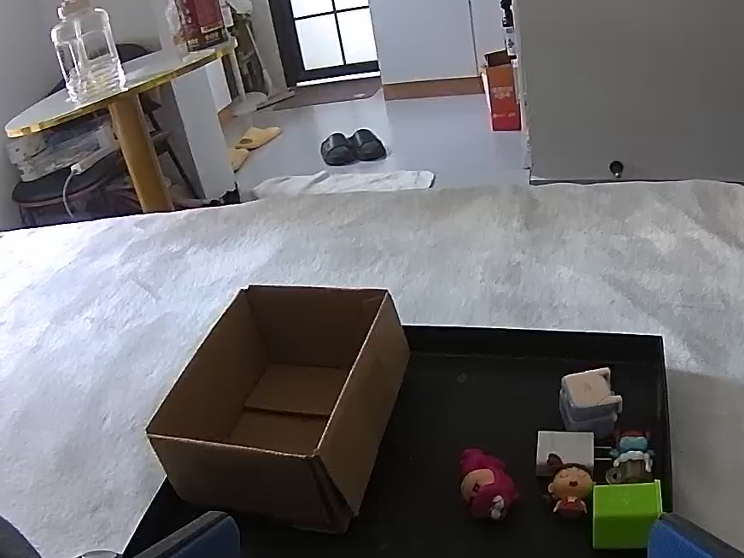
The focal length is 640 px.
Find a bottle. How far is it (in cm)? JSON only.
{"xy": [84, 45], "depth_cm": 97.1}
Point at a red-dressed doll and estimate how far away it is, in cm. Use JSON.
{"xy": [489, 489], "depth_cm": 47.0}
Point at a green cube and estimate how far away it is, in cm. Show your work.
Position in the image: (626, 512)
Opposite edges: (627, 484), (627, 549)
Size in the image = 549 − 484 = 65 px
Real size ≈ 4.6 cm
Distance from the camera = focal length × real size ÷ size in the image = 640 × 4.6 ÷ 65 = 45.3 cm
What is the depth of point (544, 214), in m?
0.872
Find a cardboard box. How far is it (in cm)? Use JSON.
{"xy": [279, 408], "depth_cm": 59.8}
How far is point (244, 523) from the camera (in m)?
0.501
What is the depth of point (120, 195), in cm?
164.8
